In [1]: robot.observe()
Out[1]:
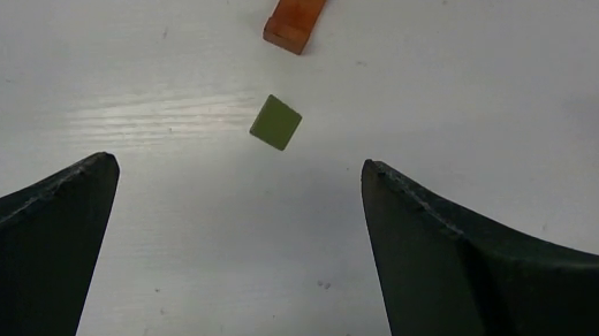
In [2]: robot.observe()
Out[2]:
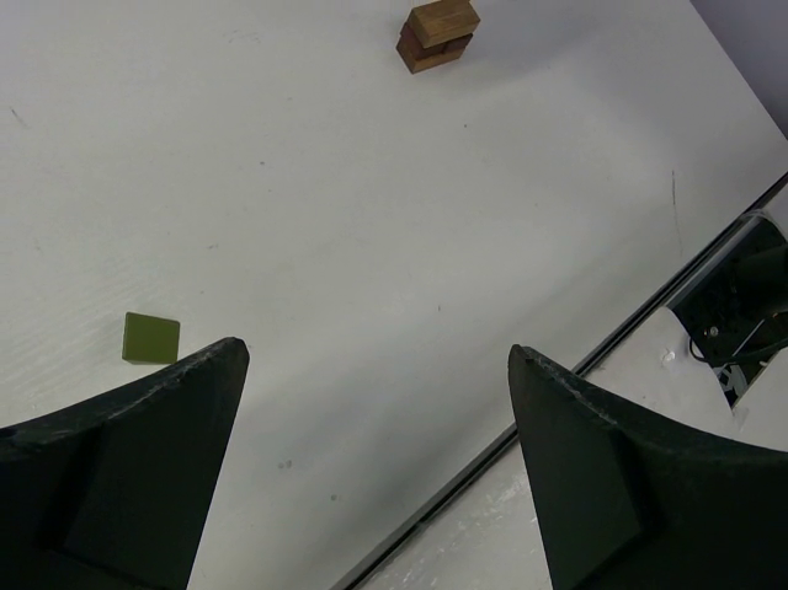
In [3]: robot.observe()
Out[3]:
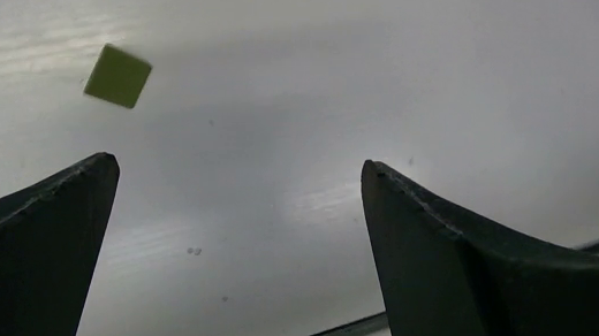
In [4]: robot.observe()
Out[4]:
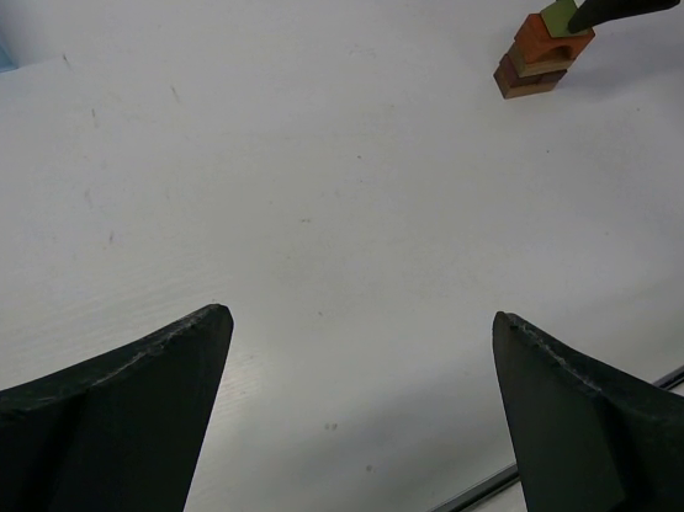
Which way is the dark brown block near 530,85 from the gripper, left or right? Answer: Right
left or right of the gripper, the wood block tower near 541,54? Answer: Right
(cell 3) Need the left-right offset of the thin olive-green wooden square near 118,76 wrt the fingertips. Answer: Left 2.8 inches
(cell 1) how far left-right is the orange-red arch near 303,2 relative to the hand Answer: Right 1.5 inches
